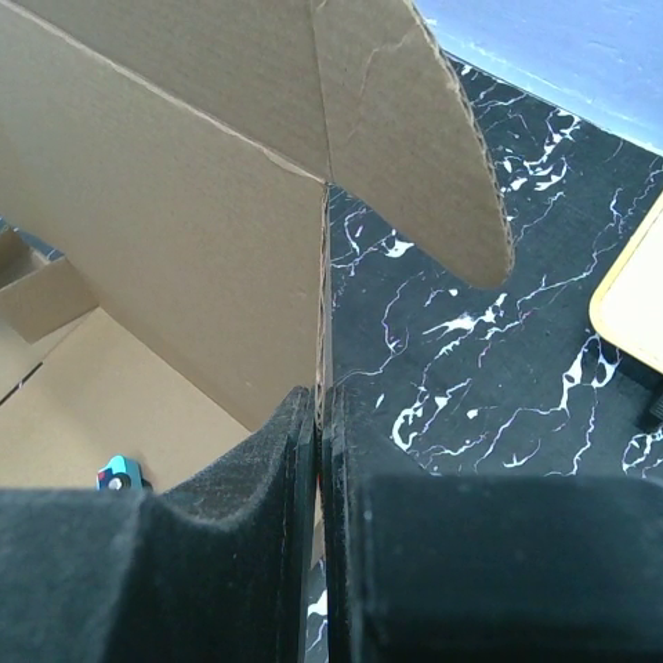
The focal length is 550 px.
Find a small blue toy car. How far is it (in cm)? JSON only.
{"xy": [122, 475], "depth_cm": 33.8}
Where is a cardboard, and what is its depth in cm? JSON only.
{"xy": [167, 138], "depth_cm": 16.1}
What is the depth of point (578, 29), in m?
0.419
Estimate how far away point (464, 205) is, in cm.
9.6
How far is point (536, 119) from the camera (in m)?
0.450
